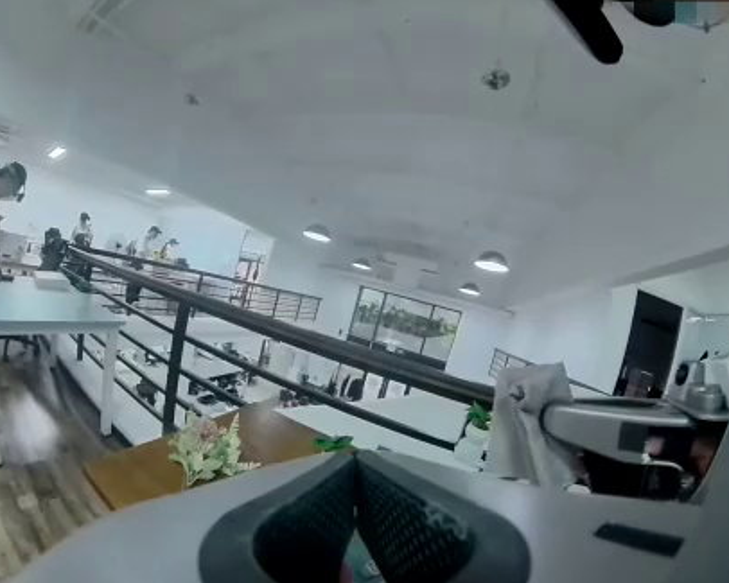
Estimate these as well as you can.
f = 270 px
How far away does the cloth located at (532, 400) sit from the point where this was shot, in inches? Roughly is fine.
7 in
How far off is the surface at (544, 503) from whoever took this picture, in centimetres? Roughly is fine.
6 cm
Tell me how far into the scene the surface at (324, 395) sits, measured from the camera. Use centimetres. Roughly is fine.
93 cm
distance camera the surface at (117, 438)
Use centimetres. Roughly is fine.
115 cm
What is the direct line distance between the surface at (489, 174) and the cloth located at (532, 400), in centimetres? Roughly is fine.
401 cm
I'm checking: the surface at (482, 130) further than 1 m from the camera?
Yes
